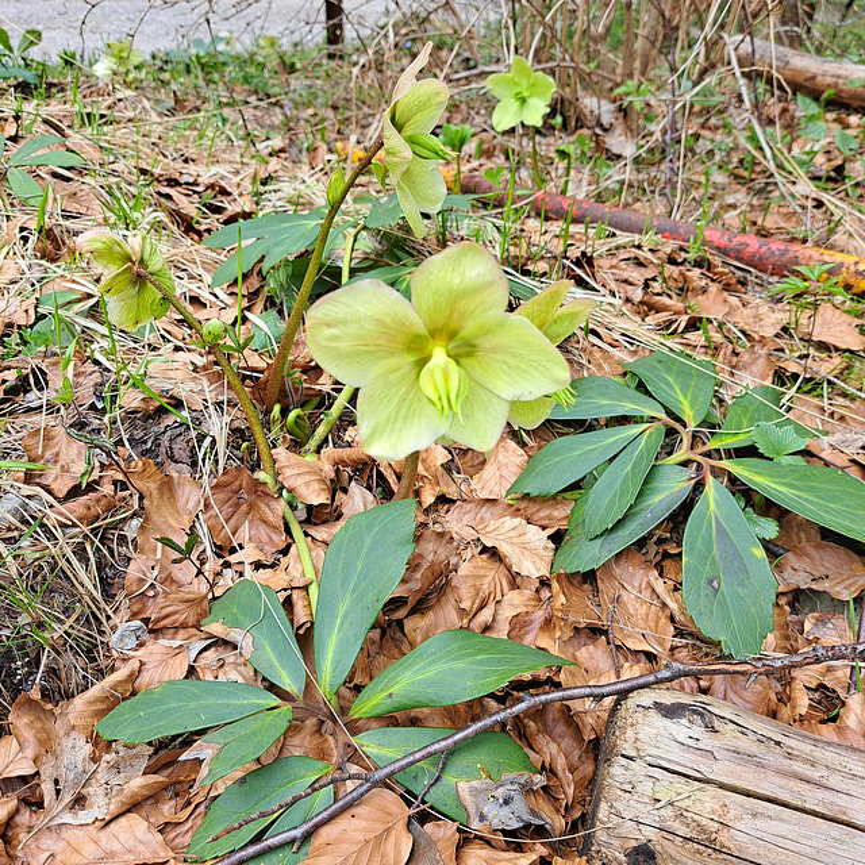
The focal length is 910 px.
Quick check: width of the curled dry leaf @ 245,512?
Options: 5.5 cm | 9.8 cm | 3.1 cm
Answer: 3.1 cm
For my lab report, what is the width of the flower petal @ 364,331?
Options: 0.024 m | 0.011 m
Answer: 0.024 m
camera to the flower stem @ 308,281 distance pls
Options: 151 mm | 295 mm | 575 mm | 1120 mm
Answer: 295 mm
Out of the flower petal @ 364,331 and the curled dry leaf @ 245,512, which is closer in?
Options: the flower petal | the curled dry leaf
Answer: the flower petal
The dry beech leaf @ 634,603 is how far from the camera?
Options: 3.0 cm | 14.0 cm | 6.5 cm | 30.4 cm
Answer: 30.4 cm
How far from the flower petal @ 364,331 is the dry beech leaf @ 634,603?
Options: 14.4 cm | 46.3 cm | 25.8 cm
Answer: 14.4 cm
